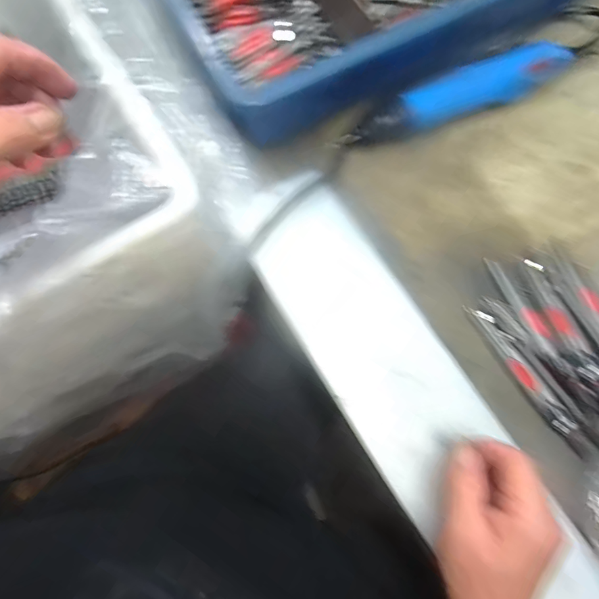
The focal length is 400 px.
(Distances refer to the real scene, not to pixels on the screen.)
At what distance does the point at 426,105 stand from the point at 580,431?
0.293 metres

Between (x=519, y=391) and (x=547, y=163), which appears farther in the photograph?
(x=547, y=163)

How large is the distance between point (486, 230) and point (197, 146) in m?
0.256

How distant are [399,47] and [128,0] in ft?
0.901

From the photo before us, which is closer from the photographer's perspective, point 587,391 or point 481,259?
point 587,391

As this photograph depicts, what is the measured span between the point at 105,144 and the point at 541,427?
0.365m

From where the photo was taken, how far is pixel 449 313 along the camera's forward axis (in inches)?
12.92

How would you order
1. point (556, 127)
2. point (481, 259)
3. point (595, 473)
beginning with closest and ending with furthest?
point (595, 473) < point (481, 259) < point (556, 127)

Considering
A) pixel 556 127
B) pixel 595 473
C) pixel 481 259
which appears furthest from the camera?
pixel 556 127

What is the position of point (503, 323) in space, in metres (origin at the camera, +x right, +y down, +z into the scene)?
(0.165, 0.019, 0.320)

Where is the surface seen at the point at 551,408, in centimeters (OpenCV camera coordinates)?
(19.0, 8.2, 29.8)

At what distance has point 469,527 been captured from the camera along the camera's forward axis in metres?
0.233

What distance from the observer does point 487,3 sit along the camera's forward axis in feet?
1.087

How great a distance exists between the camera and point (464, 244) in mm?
351

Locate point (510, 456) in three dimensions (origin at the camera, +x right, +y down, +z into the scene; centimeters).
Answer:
(12.8, 9.6, 24.1)

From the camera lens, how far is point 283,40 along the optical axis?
0.387 meters

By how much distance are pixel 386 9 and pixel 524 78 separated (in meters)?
0.142

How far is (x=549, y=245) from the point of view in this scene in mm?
343

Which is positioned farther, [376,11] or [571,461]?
[376,11]

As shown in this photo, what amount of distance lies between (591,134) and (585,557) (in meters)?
0.362

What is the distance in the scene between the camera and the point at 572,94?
39.2 centimetres

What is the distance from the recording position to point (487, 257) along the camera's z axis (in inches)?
13.53

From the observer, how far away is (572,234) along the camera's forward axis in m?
0.345
